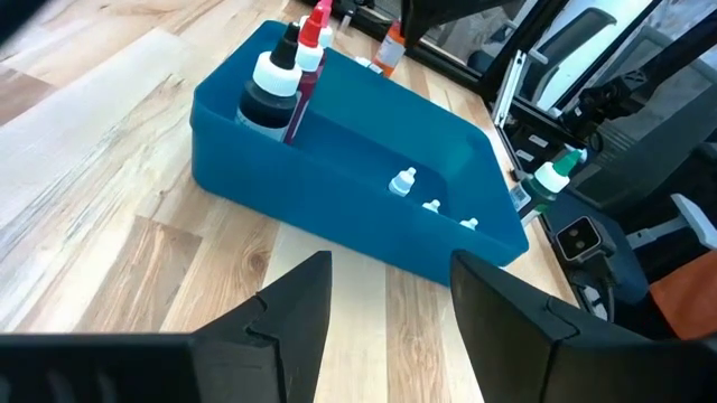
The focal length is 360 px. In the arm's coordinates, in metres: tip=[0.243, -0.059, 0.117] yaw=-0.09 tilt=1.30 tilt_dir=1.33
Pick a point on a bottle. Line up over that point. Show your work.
Bottle: at (267, 100)
Where the gripper would land: below the picture
Error right in the picture ≈ -0.059 m
Error up in the picture ≈ 0.138 m
Picture right, in the arm's axes = (cos(yaw), sin(yaw)) = (cos(-0.09), sin(-0.09)) = (0.996, -0.090)
Picture up, in the arm's axes = (-sin(yaw), cos(yaw)) = (0.090, 0.996)
Move = error right × picture right + error up × picture up = -0.059 × (0.996, -0.090) + 0.138 × (0.090, 0.996) = (-0.046, 0.143) m
Goal = tip + move = (0.243, -0.059) + (-0.046, 0.143) = (0.197, 0.084) m
Distance to move = √((-0.046)² + 0.143²) = 0.150 m
Lined up already (within 0.02 m)? 0.150 ≥ 0.02, so no
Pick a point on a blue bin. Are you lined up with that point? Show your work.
Blue bin: at (374, 130)
Where the gripper would land: below the picture
Error right in the picture ≈ 0.051 m
Error up in the picture ≈ 0.296 m
Picture right, in the arm's axes = (cos(yaw), sin(yaw)) = (cos(-0.09), sin(-0.09)) = (0.996, -0.090)
Picture up, in the arm's axes = (-sin(yaw), cos(yaw)) = (0.090, 0.996)
Move = error right × picture right + error up × picture up = 0.051 × (0.996, -0.090) + 0.296 × (0.090, 0.996) = (0.077, 0.290) m
Goal = tip + move = (0.243, -0.059) + (0.077, 0.290) = (0.320, 0.231) m
Distance to move = √(0.077² + 0.290²) = 0.300 m
Lined up (within 0.02 m)? 0.300 ≥ 0.02, so no
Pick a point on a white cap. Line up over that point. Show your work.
White cap: at (277, 80)
Where the gripper would land: below the picture
Error right in the picture ≈ -0.058 m
Error up in the picture ≈ 0.141 m
Picture right, in the arm's axes = (cos(yaw), sin(yaw)) = (cos(-0.09), sin(-0.09)) = (0.996, -0.090)
Picture up, in the arm's axes = (-sin(yaw), cos(yaw)) = (0.090, 0.996)
Move = error right × picture right + error up × picture up = -0.058 × (0.996, -0.090) + 0.141 × (0.090, 0.996) = (-0.045, 0.146) m
Goal = tip + move = (0.243, -0.059) + (-0.045, 0.146) = (0.198, 0.087) m
Distance to move = √((-0.045)² + 0.146²) = 0.153 m
Lined up already (within 0.02 m)? 0.153 ≥ 0.02, so no
